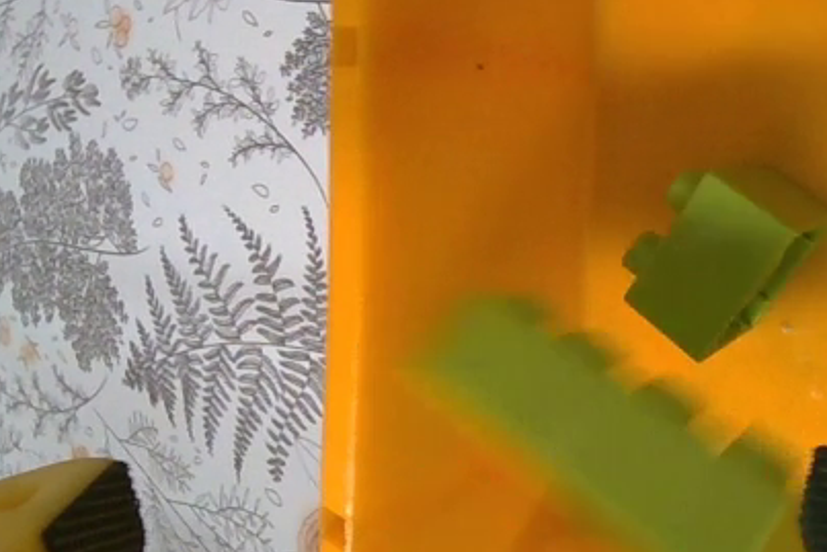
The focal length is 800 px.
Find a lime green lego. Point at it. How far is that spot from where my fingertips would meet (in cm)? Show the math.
Where the fingertips would meet: at (473, 489), depth ≈ 9.3 cm
Lime green lego: at (747, 226), depth ≈ 14.1 cm
Ahead = object depth - fingertip depth = 14.1 - 9.3 = 4.8 cm
Right of the fingertips ≈ 4.9 cm
Down from the fingertips ≈ -2.8 cm
Straight-line distance = √(ahead² + right² + down²) = √(4.8² + 4.9² + (-2.8)²) = 7.4 cm
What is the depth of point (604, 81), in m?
0.191
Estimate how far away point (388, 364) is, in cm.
14.2
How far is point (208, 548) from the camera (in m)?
0.314
